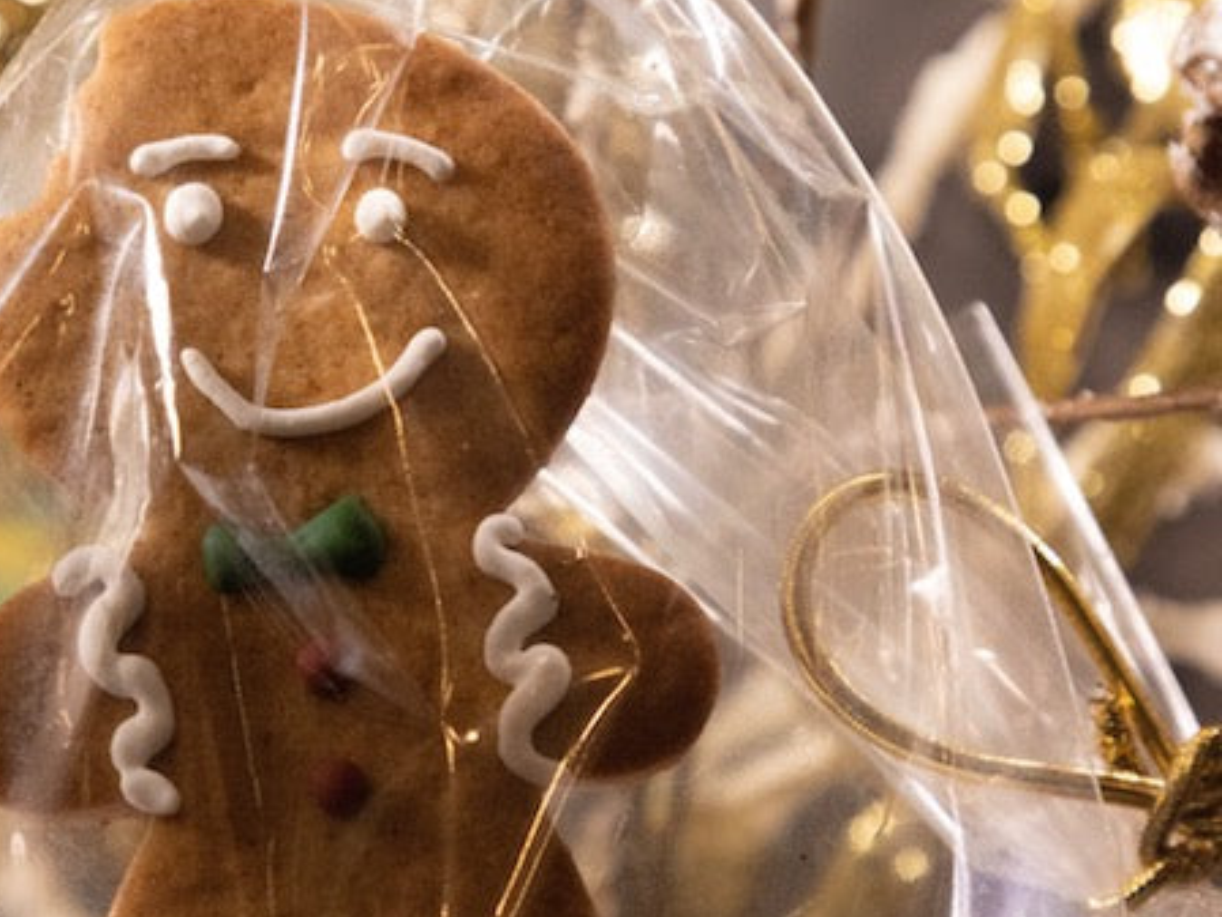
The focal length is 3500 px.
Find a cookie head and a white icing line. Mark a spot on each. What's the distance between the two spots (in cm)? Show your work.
Cookie head: pixel (349, 248), depth: about 34.1 cm
White icing line: pixel (513, 651), depth: about 33.3 cm
Difference across the image: about 4.2 cm
Depth difference = 34.1 - 33.3 = 0.8 cm
Distance = sqrt(difference across the image^2 + depth difference^2) = sqrt(4.2^2 + 0.8^2) = 4.3 cm
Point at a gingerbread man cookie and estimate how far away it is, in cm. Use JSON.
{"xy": [317, 629], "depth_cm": 33.4}
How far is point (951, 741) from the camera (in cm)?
34.7
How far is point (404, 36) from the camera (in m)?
0.350
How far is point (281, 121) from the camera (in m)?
0.347
